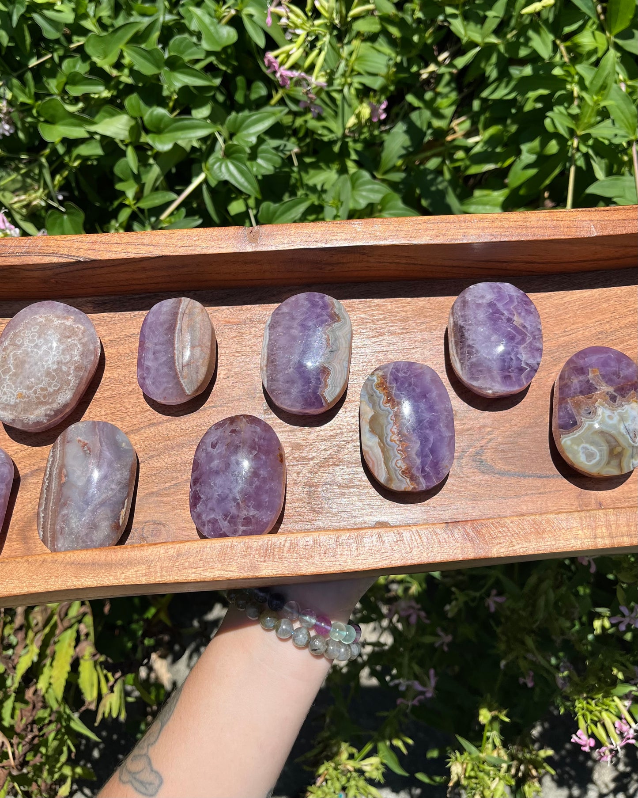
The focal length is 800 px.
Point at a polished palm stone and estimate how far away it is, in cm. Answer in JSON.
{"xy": [87, 487], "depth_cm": 35.1}
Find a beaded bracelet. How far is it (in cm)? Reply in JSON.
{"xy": [307, 619], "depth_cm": 36.5}
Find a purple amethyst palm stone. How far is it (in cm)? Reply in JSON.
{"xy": [407, 426], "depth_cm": 35.4}
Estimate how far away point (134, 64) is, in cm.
41.3
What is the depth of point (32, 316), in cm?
37.4
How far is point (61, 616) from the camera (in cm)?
49.8
